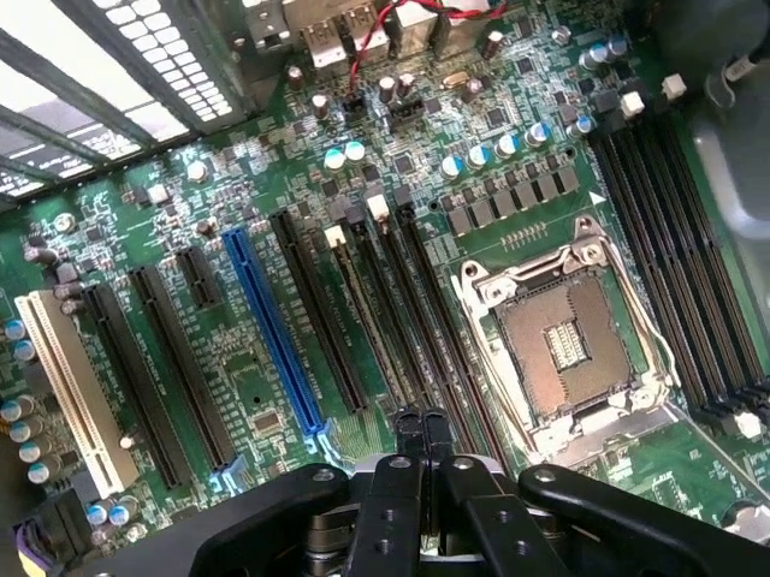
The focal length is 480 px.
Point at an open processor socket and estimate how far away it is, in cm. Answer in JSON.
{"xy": [564, 343], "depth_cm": 21.2}
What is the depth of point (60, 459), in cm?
19.7
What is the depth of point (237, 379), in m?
0.203
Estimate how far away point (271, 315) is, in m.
0.193
